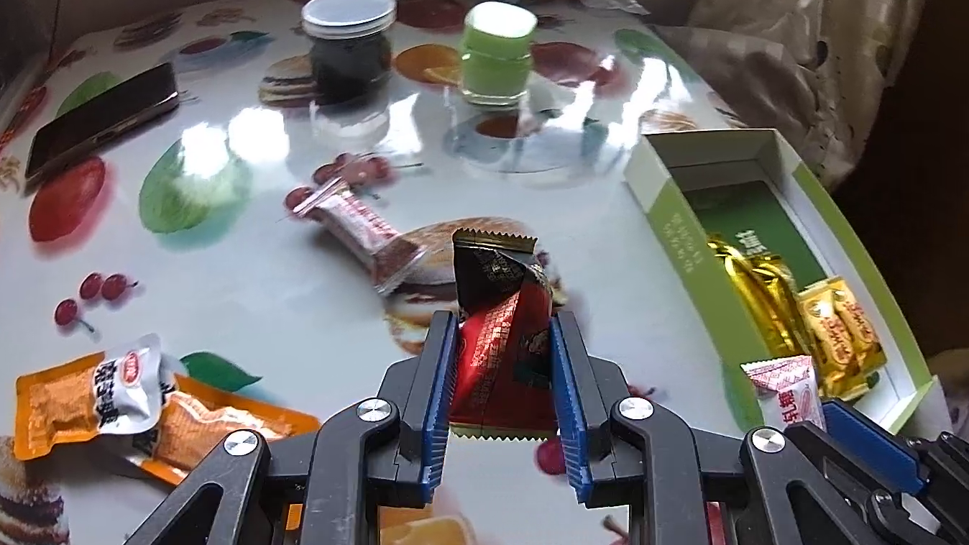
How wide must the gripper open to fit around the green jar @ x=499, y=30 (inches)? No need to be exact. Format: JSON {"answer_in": 2}
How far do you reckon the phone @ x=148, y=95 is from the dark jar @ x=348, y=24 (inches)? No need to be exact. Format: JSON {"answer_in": 7}
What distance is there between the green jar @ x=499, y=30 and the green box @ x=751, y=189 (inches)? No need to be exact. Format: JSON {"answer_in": 9}
